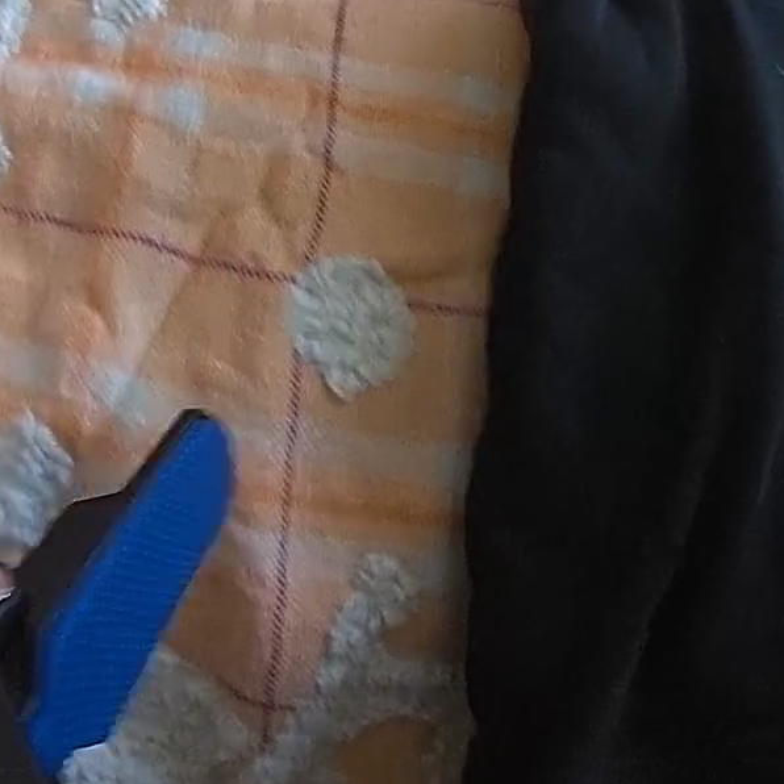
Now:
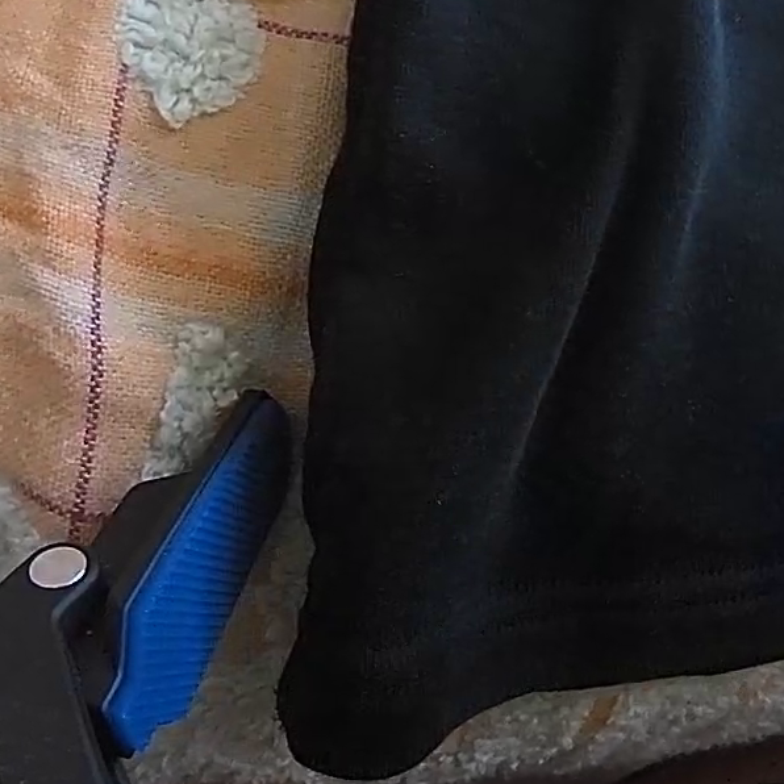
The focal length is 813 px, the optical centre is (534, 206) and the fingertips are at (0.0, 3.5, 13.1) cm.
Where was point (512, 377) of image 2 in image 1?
[632, 595]
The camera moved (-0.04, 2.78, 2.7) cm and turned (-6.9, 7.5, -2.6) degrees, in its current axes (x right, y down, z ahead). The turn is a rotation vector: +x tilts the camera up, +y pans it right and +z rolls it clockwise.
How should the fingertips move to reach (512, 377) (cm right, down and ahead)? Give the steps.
Same point in image 1: (632, 595)
Lens distortion: too large to triangulate
Depth by eye ≈ 10.5 cm
Right of the camera = (x − centre x) × depth ÷ focal length = (512 − 534) × 10.5 ÷ 813 = -0.3 cm
Down from the camera = (y − centre y) × depth ÷ focal length = (377 − 206) × 10.5 ÷ 813 = 2.2 cm
From the fingertips = (right, down, depth) − fingertips = (-0.3, 2.2, 10.5) − (0.0, 3.5, 13.1) = (-0.3, -1.3, -2.6) cm
If I closed now, would that point be between the fingertips? no
